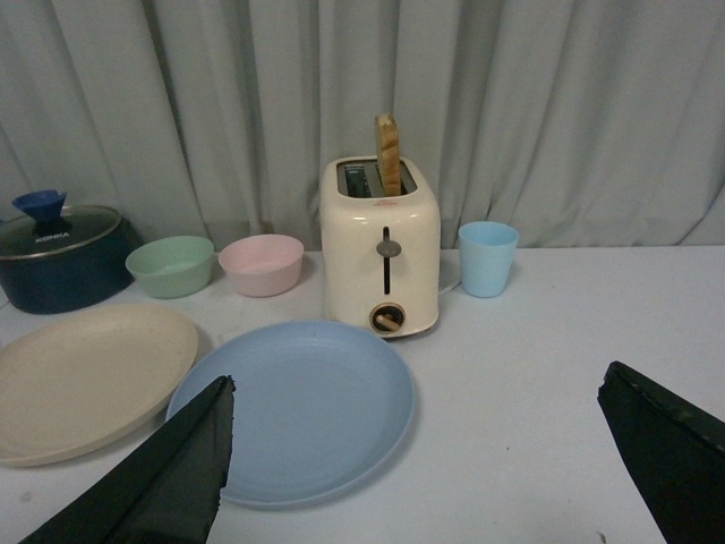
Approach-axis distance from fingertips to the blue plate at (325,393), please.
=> 260 millimeters
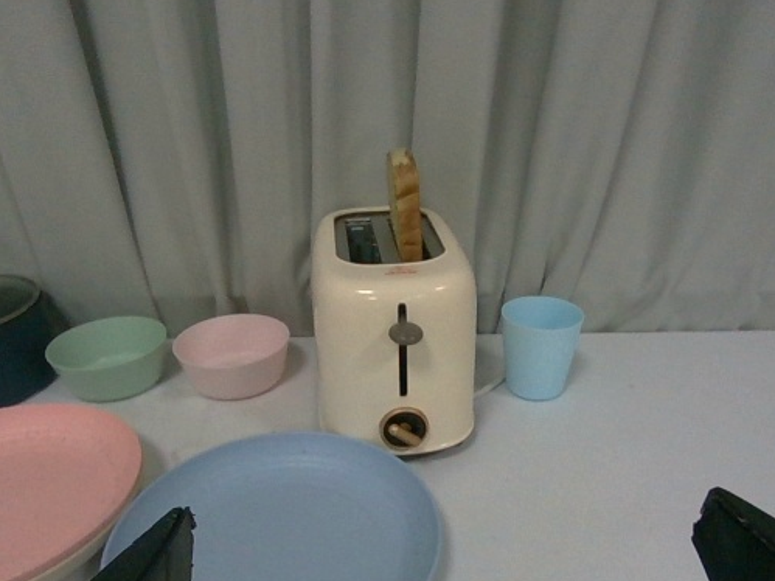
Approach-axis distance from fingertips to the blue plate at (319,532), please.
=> 261 millimeters
